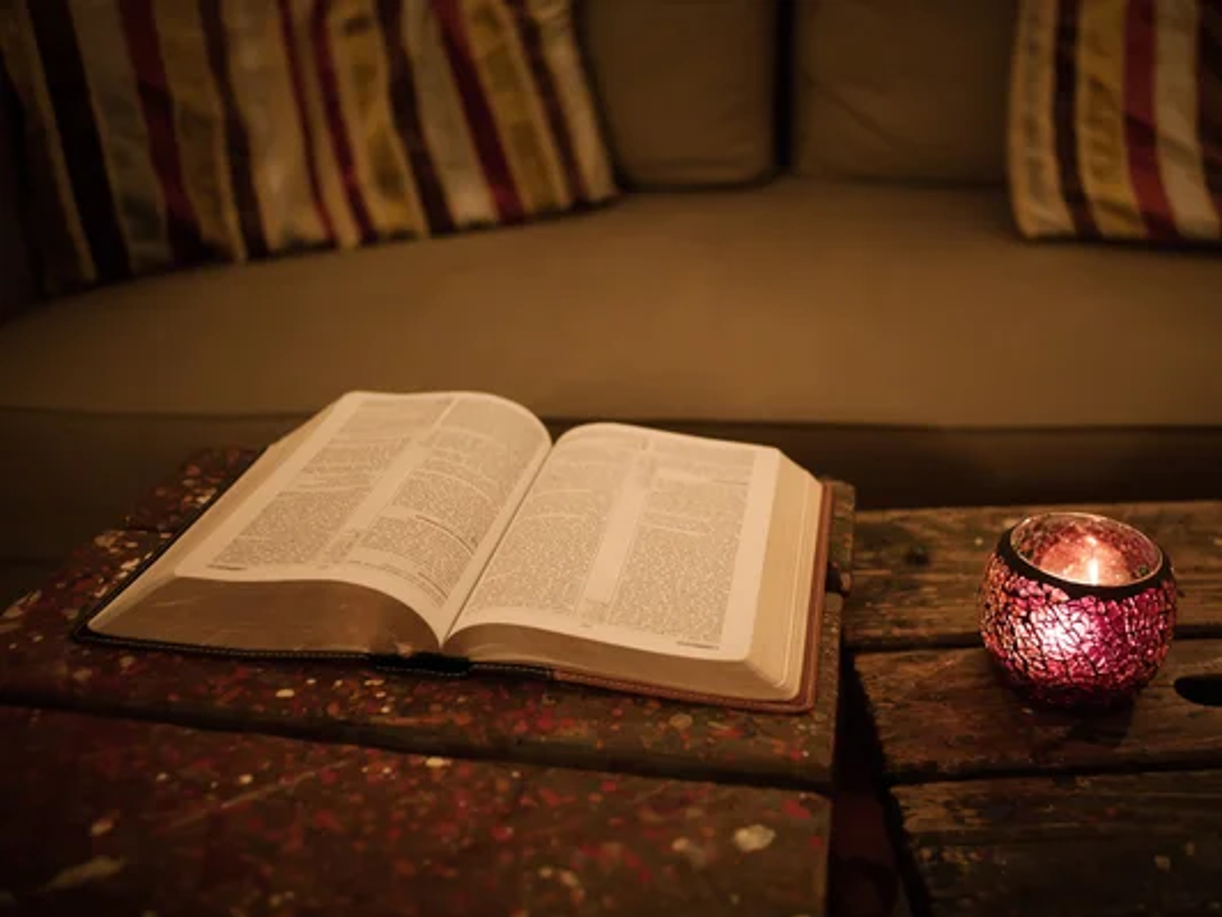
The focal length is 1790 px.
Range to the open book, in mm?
803
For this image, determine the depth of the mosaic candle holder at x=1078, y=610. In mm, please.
739
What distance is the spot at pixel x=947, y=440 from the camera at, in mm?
1021
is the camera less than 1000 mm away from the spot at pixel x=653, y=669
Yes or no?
Yes.
